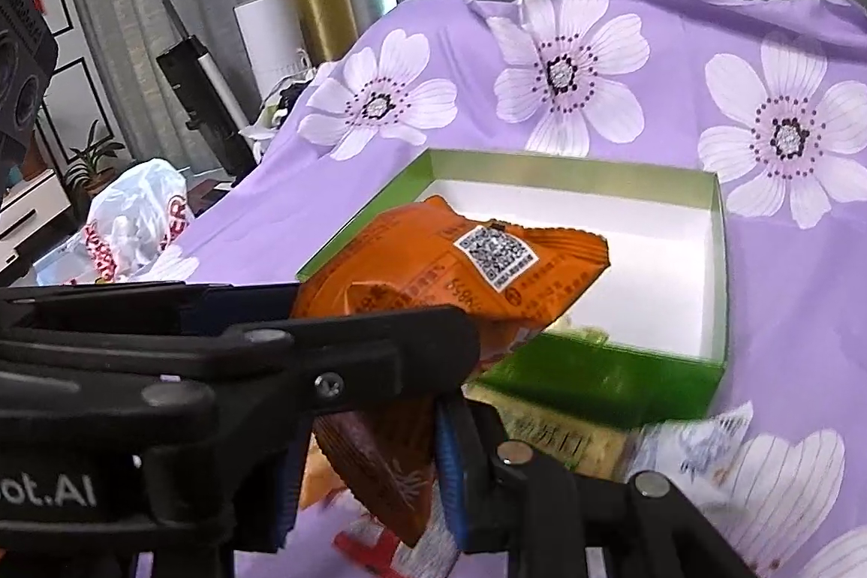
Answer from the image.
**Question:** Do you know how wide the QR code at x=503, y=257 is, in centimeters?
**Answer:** 1.5

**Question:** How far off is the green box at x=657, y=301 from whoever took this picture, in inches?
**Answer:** 11.5

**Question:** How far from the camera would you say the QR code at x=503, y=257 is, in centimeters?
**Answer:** 10.1

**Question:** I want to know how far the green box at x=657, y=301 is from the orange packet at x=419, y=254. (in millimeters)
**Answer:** 274

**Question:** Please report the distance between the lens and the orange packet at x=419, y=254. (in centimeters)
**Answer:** 10.7

